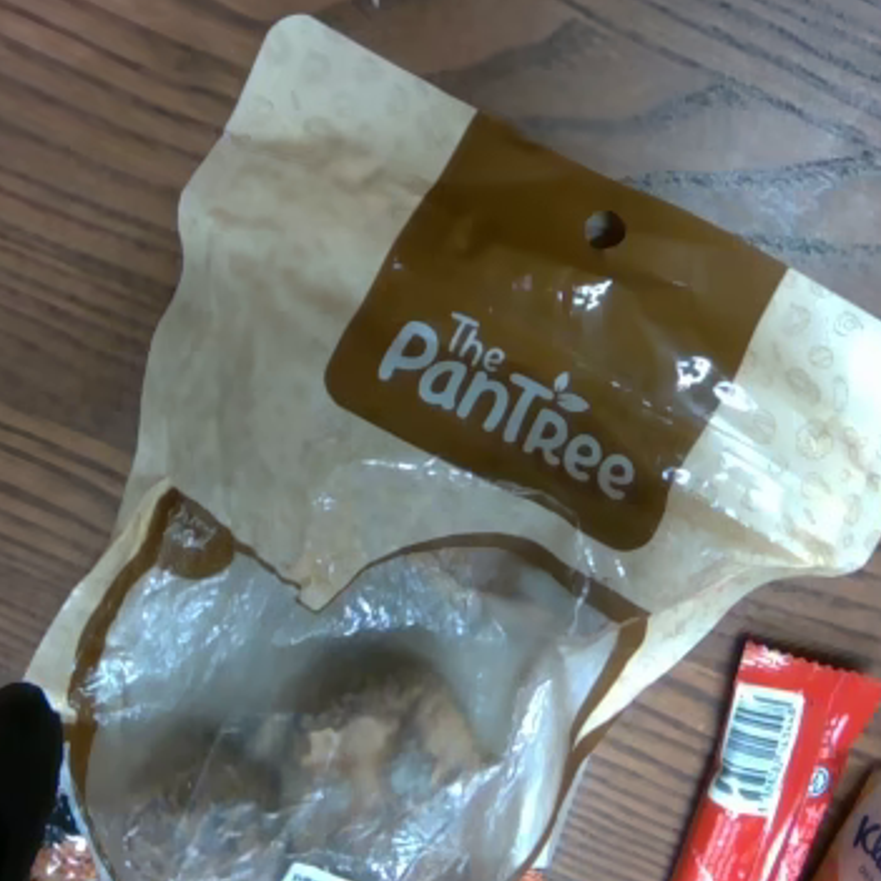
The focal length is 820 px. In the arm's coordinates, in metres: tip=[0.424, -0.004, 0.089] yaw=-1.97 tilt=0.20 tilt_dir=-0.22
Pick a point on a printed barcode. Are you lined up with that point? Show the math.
Printed barcode: at (764, 716)
Going straight down, the gripper lands at: (481, 529)
Error right in the picture ≈ 0.067 m
Error up in the picture ≈ -0.052 m
Picture right, in the arm's axes = (cos(yaw), sin(yaw)) = (cos(-1.97), sin(-1.97)) = (-0.389, -0.921)
Picture up, in the arm's axes = (-sin(yaw), cos(yaw)) = (0.921, -0.389)
Move = error right · picture right + error up · picture up = 0.067 · (-0.389, -0.921) + (-0.052) · (0.921, -0.389) = (-0.074, -0.041) m
Goal = tip + move = (0.424, -0.004) + (-0.074, -0.041) = (0.350, -0.045) m
Length of the move = √((-0.074)² + (-0.041)²) = 0.085 m
Lined up (within 0.02 m)? 0.085 ≥ 0.02, so no
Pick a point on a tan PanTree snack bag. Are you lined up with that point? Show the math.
Tan PanTree snack bag: at (525, 420)
Going straight down, the gripper lands at: (481, 529)
Error right in the picture ≈ 0.008 m
Error up in the picture ≈ 0.022 m
Picture right, in the arm's axes = (cos(yaw), sin(yaw)) = (cos(-1.97), sin(-1.97)) = (-0.389, -0.921)
Picture up, in the arm's axes = (-sin(yaw), cos(yaw)) = (0.921, -0.389)
Move = error right · picture right + error up · picture up = 0.008 · (-0.389, -0.921) + 0.022 · (0.921, -0.389) = (0.017, -0.016) m
Goal = tip + move = (0.424, -0.004) + (0.017, -0.016) = (0.441, -0.020) m
Length of the move = √(0.017² + (-0.016)²) = 0.023 m
Lined up (within 0.02 m)? 0.023 ≥ 0.02, so no
